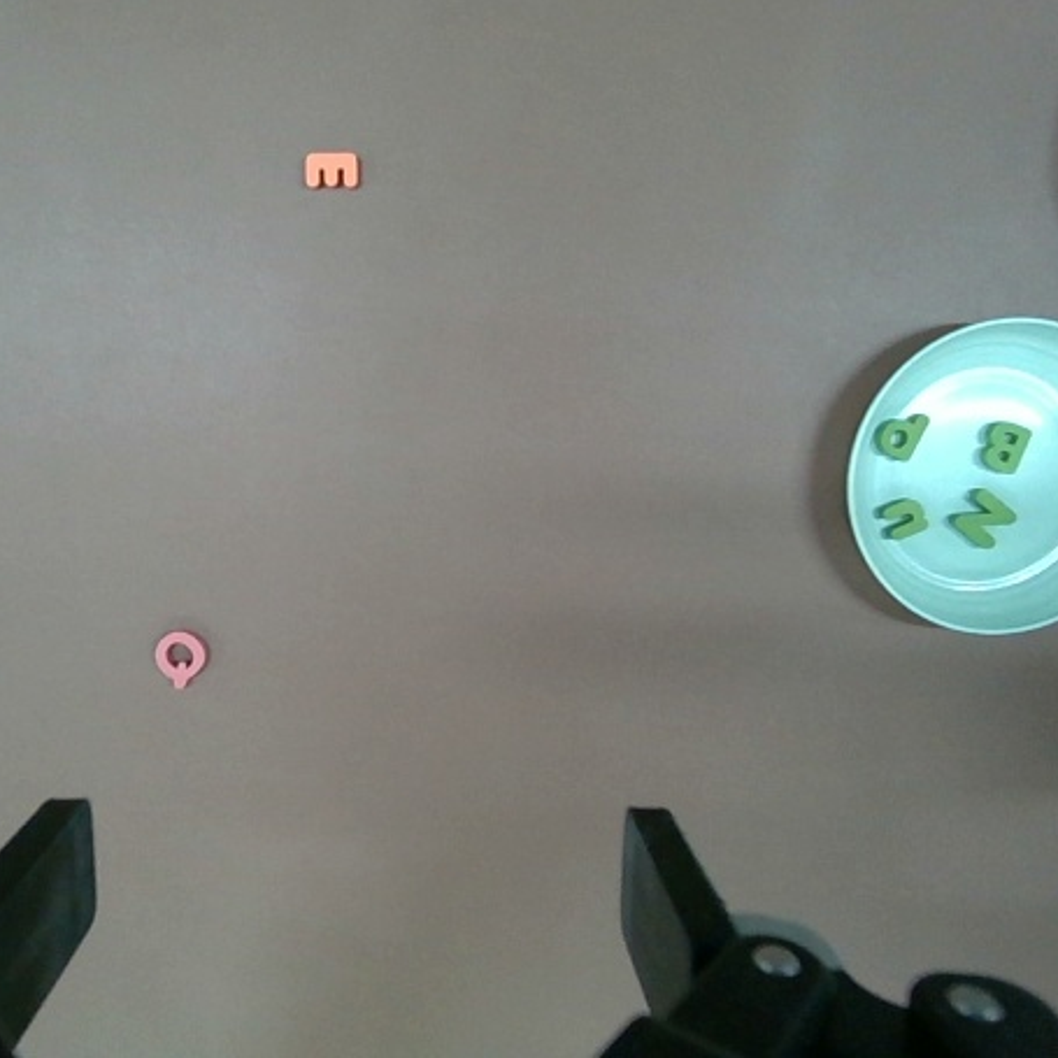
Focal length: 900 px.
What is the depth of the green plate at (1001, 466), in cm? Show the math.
Actual span ≈ 19.7 cm
Edges: (999, 322), (999, 633)
Span in the image = 633 - 322 = 311 px
Depth = focal length * actual span / span in the image = 900 * 19.7 / 311 = 57.0 cm
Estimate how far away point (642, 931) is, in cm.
13.5
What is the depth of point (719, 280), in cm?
56.9
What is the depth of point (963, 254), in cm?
56.6
